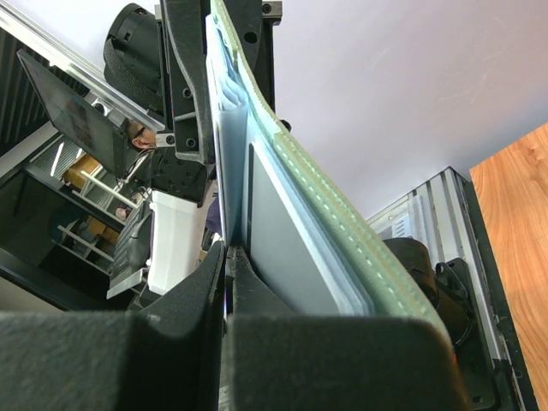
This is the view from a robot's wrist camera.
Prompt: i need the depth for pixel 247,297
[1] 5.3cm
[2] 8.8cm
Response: 2

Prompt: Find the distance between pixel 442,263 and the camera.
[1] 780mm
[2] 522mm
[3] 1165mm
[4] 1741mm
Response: 2

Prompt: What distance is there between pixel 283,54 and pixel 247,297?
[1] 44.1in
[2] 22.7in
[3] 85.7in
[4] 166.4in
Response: 2

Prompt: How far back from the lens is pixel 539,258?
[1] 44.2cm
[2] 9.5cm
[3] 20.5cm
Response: 1

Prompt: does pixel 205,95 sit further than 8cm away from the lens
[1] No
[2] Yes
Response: 2

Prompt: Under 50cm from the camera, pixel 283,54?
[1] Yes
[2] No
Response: 2

